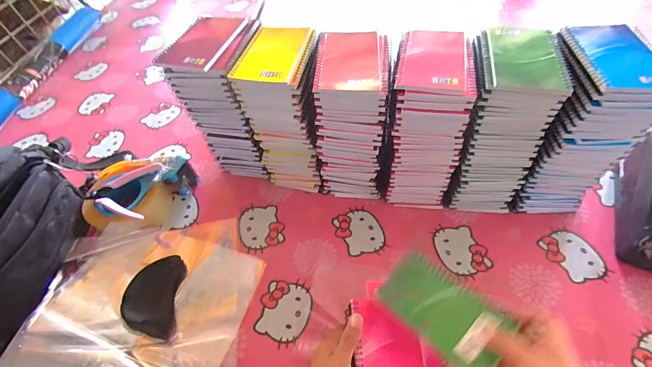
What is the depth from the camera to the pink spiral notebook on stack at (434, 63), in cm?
42.0
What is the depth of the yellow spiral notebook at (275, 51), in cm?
44.7
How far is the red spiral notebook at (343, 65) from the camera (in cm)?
42.7
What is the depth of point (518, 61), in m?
0.397
